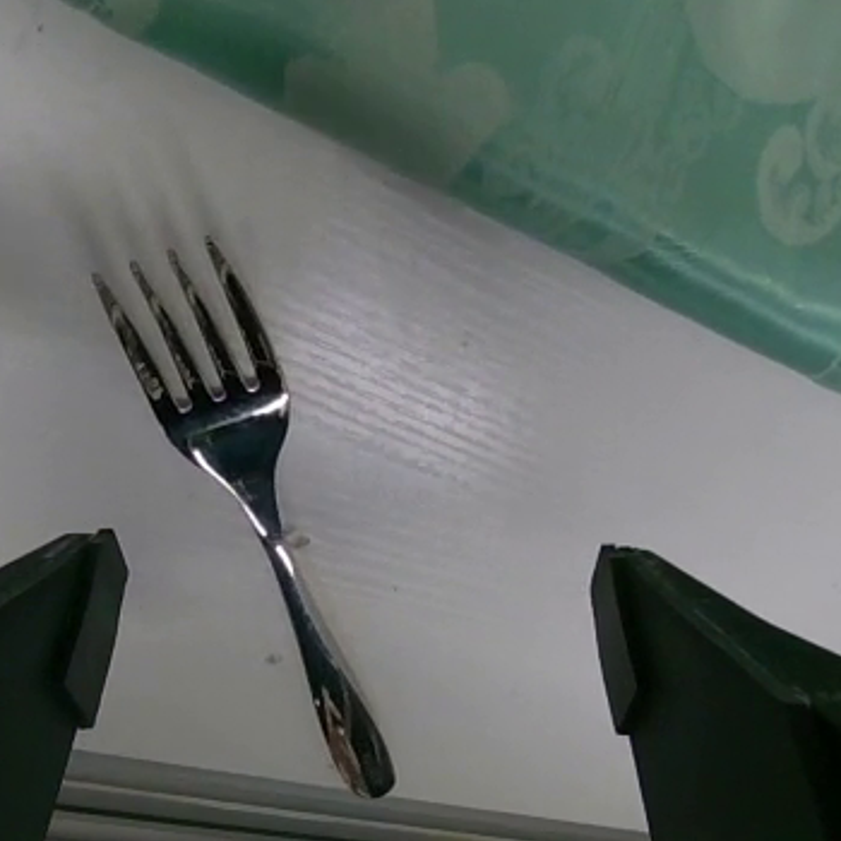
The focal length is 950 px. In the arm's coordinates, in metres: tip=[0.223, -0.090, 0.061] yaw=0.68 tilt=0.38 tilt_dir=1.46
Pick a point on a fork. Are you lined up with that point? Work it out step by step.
Fork: pixel (227, 424)
Going straight down, the gripper lands at: (289, 390)
Gap right in the picture ≈ -0.013 m
Gap up in the picture ≈ -0.006 m
Picture right, in the arm's axes = (cos(yaw), sin(yaw)) = (cos(0.68), sin(0.68)) = (0.778, 0.629)
Picture up, in the arm's axes = (-sin(yaw), cos(yaw)) = (-0.629, 0.778)
Move = gap right × picture right + gap up × picture up = -0.013 × (0.778, 0.629) + (-0.006) × (-0.629, 0.778) = (-0.006, -0.013) m
New position = tip + move = (0.223, -0.090) + (-0.006, -0.013) = (0.217, -0.103) m
Distance to move = √((-0.006)² + (-0.013)²) = 0.014 m
Lined up (within 0.02 m)? 0.014 < 0.02, so yes
